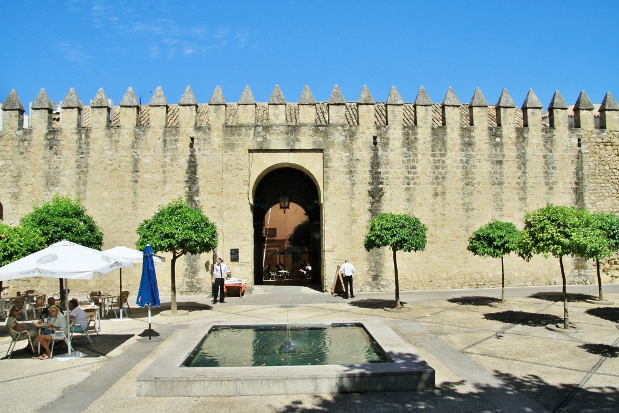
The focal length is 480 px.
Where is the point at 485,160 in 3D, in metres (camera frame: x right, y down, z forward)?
(6.80, -1.79, 18.34)

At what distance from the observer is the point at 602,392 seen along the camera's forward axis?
19.9 feet

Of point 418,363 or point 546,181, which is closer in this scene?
point 418,363

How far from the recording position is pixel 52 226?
14466 millimetres

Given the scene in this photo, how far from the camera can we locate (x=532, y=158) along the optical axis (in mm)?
18510

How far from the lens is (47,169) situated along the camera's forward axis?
58.0ft

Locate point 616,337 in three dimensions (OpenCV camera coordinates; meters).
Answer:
(5.98, 2.54, 9.27)

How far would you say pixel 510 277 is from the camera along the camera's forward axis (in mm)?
18277

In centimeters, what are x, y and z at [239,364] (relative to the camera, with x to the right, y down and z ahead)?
(-106, 241, 727)

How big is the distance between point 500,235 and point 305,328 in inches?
272

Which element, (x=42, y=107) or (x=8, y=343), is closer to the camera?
(x=8, y=343)

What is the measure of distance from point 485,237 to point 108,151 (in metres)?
13.5

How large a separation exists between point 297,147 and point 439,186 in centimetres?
558

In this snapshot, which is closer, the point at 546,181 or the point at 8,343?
the point at 8,343

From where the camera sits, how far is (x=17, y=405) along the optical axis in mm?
5869

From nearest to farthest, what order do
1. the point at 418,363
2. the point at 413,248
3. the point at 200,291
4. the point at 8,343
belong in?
the point at 418,363 → the point at 8,343 → the point at 413,248 → the point at 200,291

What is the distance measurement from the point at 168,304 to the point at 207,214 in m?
3.73

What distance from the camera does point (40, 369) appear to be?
757cm

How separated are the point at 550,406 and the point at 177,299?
13218mm

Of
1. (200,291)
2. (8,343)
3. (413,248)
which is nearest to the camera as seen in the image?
(8,343)

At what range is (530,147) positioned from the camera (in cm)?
1854

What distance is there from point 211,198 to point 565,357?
12851mm

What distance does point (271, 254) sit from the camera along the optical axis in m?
36.9
